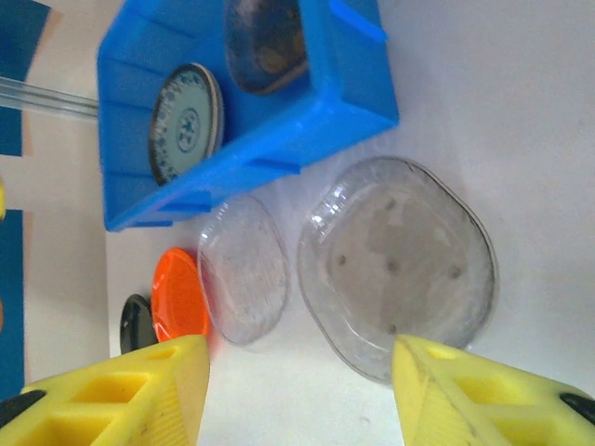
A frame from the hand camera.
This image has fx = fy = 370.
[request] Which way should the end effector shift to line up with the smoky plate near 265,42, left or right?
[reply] left
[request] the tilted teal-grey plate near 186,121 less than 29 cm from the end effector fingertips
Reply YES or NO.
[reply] NO
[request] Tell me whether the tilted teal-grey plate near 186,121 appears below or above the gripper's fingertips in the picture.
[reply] above
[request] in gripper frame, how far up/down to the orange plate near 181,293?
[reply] down by 22.7 cm
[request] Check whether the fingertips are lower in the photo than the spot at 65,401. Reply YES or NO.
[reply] NO
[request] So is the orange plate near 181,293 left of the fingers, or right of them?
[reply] left
